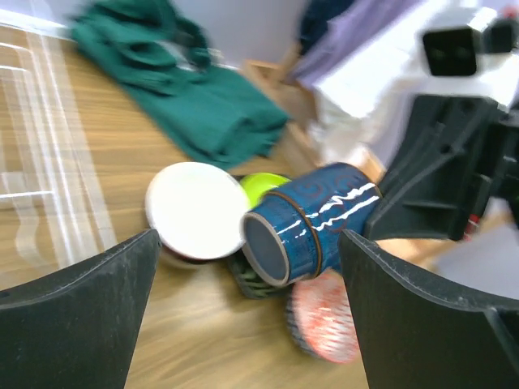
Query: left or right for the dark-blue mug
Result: right
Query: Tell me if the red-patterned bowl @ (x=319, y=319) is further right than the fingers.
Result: yes
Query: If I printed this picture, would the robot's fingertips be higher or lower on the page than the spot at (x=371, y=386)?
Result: higher
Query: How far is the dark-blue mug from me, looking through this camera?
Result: roughly 18.7 centimetres
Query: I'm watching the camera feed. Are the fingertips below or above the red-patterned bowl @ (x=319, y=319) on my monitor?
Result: above
